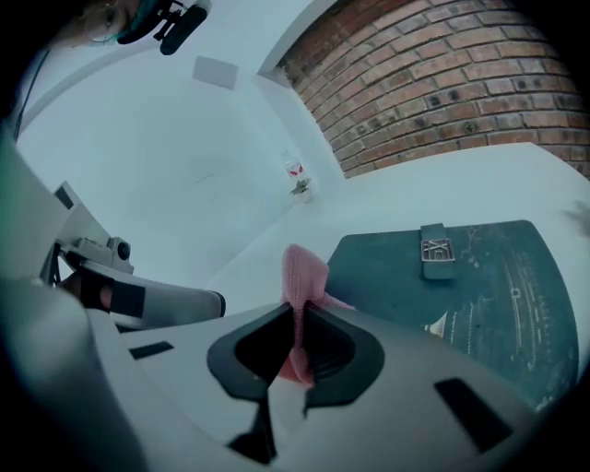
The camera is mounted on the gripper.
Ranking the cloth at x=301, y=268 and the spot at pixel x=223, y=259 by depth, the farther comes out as the spot at pixel x=223, y=259.
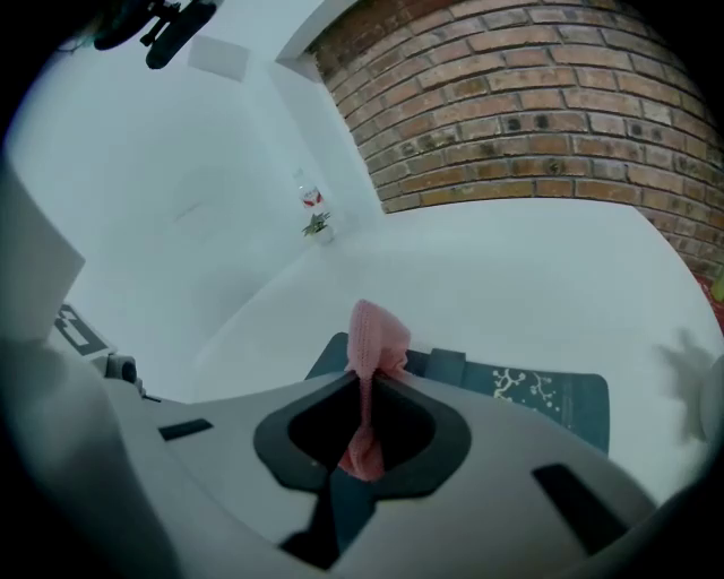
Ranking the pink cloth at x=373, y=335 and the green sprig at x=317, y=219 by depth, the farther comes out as the green sprig.
